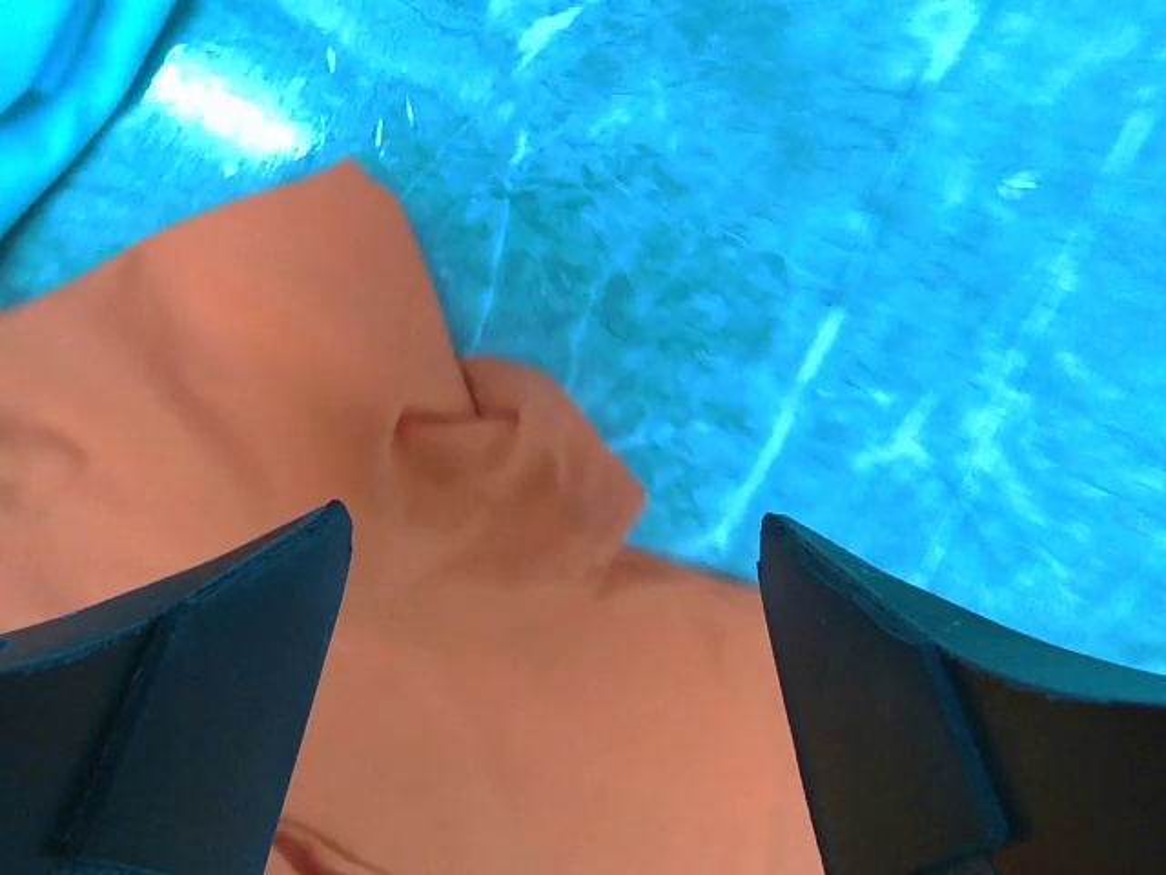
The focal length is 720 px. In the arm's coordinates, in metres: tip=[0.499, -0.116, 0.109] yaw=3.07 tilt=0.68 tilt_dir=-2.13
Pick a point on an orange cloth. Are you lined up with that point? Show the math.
Orange cloth: at (549, 700)
Going straight down, the gripper lands at: (465, 419)
Offset right in the picture ≈ 0.029 m
Offset up in the picture ≈ -0.117 m
Picture right, in the arm's axes = (cos(yaw), sin(yaw)) = (cos(3.07), sin(3.07)) = (-0.997, 0.072)
Picture up, in the arm's axes = (-sin(yaw), cos(yaw)) = (-0.072, -0.997)
Move = offset right × picture right + offset up × picture up = 0.029 × (-0.997, 0.072) + (-0.117) × (-0.072, -0.997) = (-0.020, 0.119) m
Target = tip + move = (0.499, -0.116) + (-0.020, 0.119) = (0.479, 0.003) m
Length of the move = √((-0.020)² + 0.119²) = 0.121 m
Lined up (within 0.02 m)? 0.121 ≥ 0.02, so no
